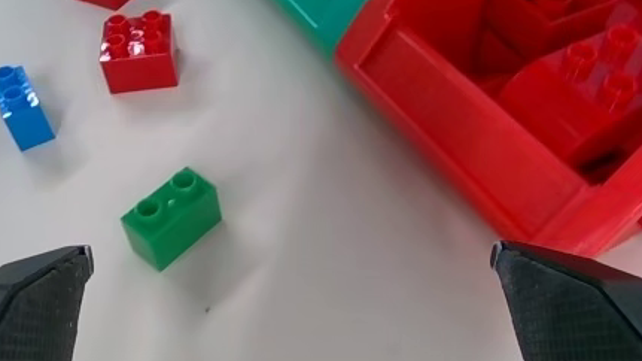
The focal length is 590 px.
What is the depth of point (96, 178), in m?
0.24
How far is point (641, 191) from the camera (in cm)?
16.0
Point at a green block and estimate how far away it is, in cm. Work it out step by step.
Position in the image: (173, 218)
Endpoints: (134, 250), (212, 184)
Span in pixels = √((212 - 134)² + (250 - 184)²) = 102 px
True span ≈ 3.7 cm
Depth = focal length × true span / span in pixels = 590 × 3.7 / 102 = 21.4 cm
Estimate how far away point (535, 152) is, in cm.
18.5
